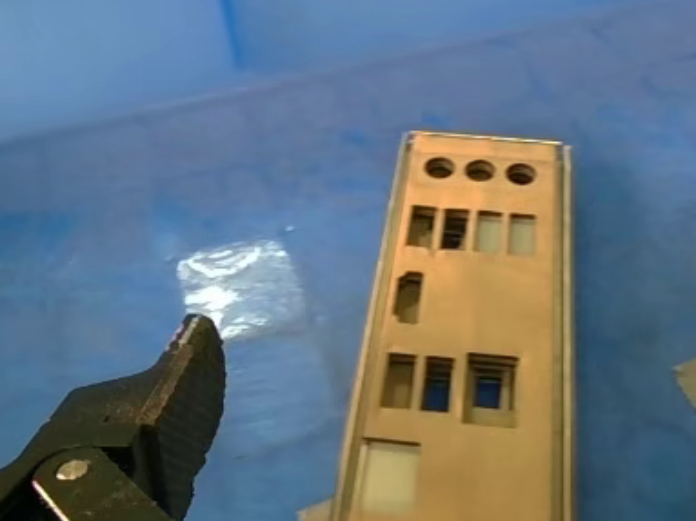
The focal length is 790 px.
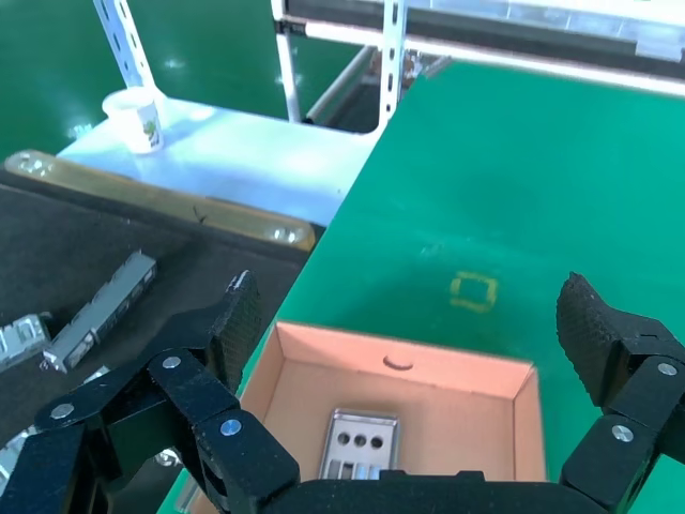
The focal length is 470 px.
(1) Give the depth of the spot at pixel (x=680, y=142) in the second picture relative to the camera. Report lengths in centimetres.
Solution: 55.1 cm.
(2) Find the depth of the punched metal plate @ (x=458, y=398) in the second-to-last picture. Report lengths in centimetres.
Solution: 16.8 cm.
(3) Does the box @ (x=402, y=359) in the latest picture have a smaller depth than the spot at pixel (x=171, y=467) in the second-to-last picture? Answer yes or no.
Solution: No.
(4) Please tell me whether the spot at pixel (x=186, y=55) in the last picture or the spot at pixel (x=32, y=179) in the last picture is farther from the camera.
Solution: The spot at pixel (x=186, y=55) in the last picture.
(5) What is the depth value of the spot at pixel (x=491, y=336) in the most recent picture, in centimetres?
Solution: 37.5 cm.
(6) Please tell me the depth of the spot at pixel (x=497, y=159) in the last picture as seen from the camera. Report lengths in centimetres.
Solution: 54.2 cm.
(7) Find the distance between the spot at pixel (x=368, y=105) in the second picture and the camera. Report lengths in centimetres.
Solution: 146.6 cm.
